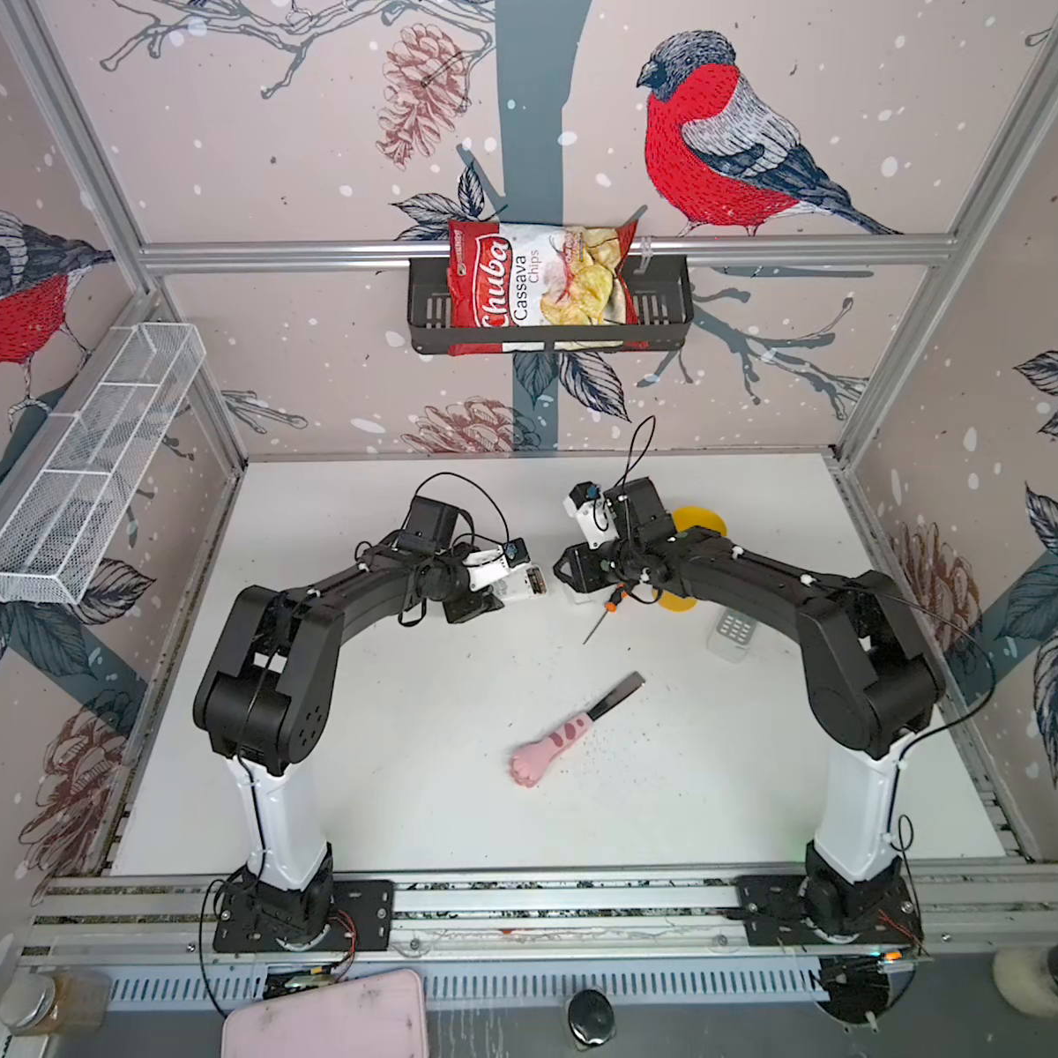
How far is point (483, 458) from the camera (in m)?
1.267
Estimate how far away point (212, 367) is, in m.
1.125
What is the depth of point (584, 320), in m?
0.897
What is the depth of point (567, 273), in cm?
88.8
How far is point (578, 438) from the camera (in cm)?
125.3
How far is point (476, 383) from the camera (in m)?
1.165
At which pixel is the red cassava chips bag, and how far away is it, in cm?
(511, 286), 88.8 cm
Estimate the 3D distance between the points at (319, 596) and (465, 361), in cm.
66.0
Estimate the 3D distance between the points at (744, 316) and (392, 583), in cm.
74.7
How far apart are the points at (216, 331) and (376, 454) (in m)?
0.357
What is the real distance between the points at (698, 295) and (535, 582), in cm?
53.4
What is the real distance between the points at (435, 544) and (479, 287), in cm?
36.6
